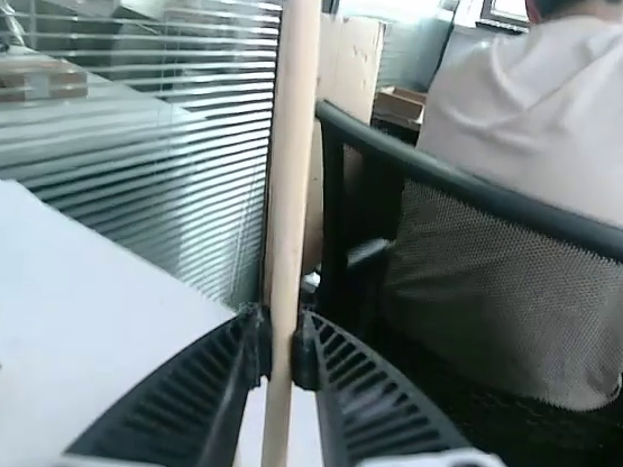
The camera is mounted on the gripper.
**Find the distance between the spot at pixel (80, 417) and the spot at pixel (98, 357). In cm, please. Leave out the unit.**
5.7

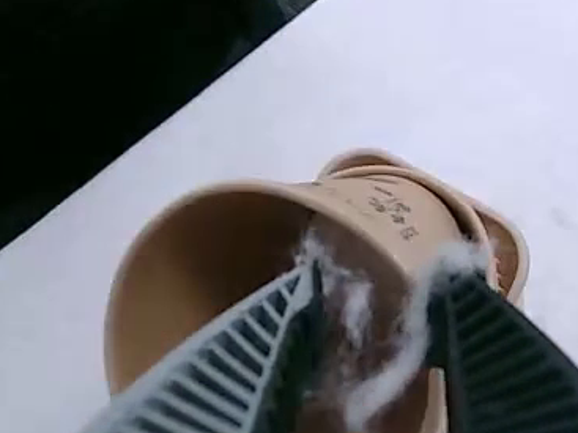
**Find the distance between the spot at pixel (249, 92) and the spot at pixel (128, 183). In cm, please. Leave out the unit.**
8.4

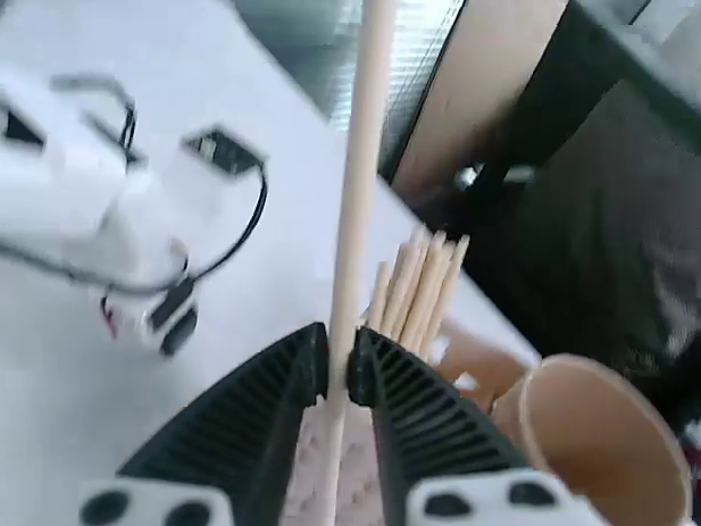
**Find the distance between the spot at pixel (147, 378) and the spot at pixel (51, 341). In cm, please. Leave out the unit.**
6.5

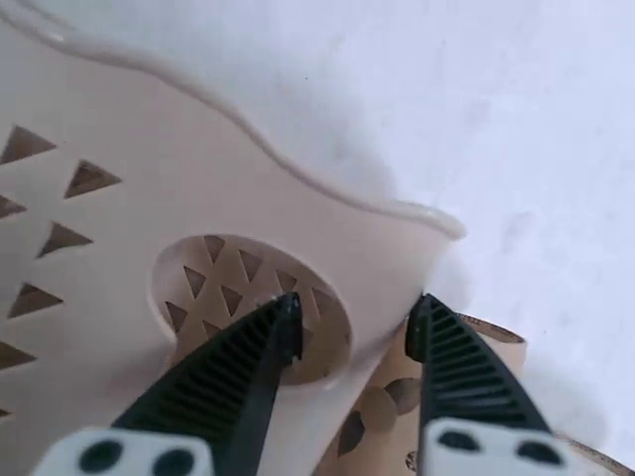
**Find the distance between the spot at pixel (514, 113) and the spot at pixel (609, 168). In cm, please. Leave out the unit.**
4.7

